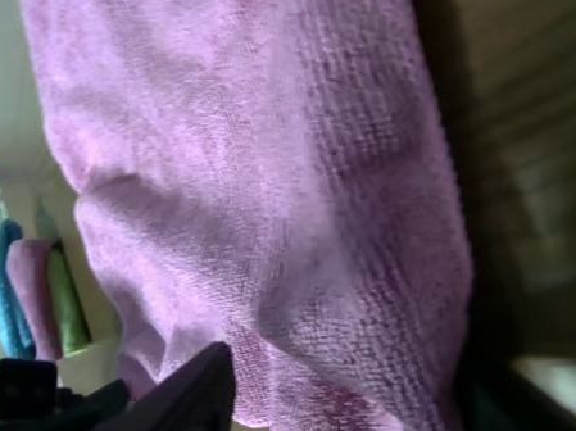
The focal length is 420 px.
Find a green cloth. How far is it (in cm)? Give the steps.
Location: (68, 317)
Edge pixels: (53, 251), (77, 352)
Apparent size = sqrt((77 - 53)^2 + (352 - 251)^2) = 104 px
Actual size ≈ 11.1 cm
Depth = focal length * actual size / apparent size = 420 * 11.1 / 104 = 44.8 cm
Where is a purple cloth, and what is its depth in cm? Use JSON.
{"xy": [243, 126], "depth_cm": 12.5}
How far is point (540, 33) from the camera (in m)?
0.066
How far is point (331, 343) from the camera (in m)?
0.077
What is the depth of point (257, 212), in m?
0.118
